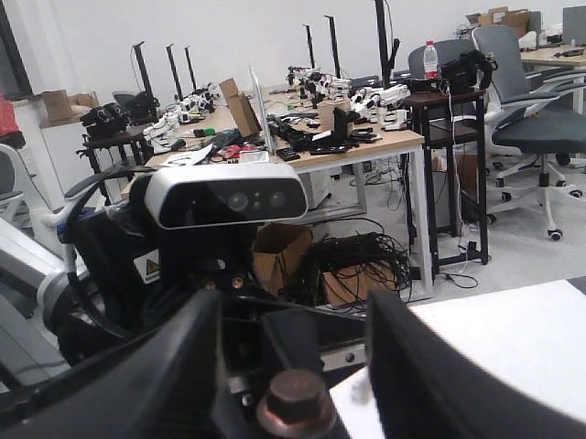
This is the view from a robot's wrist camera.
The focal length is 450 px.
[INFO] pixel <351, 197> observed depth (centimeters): 335
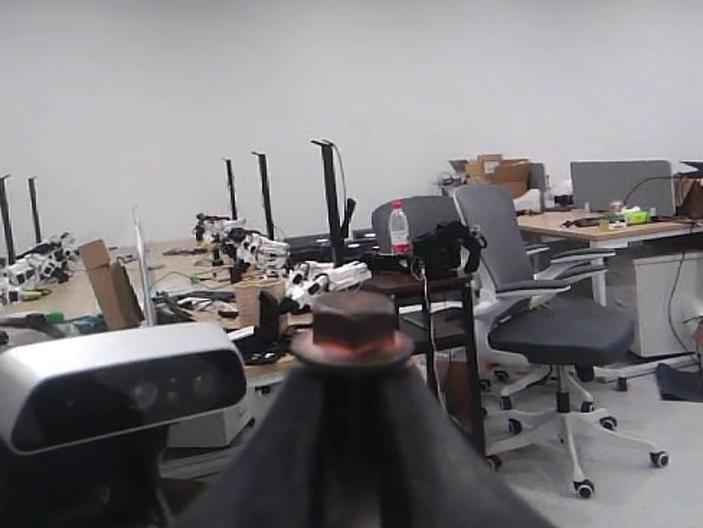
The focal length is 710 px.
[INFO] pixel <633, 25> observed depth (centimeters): 506
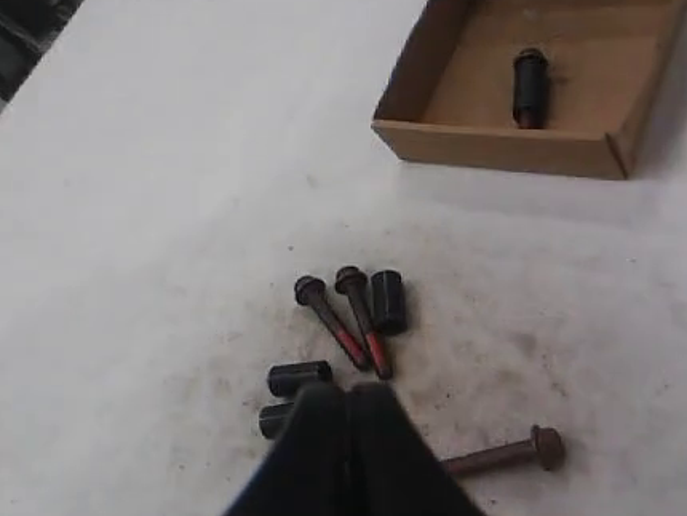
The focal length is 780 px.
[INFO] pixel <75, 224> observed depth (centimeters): 67
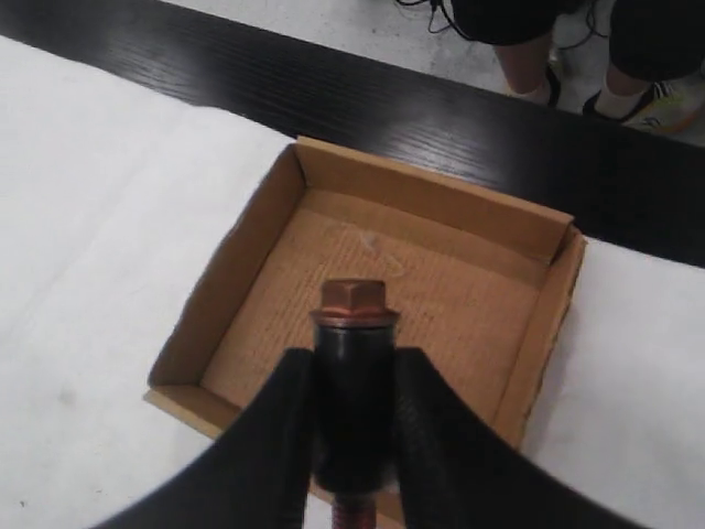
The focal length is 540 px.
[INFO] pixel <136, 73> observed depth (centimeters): 40
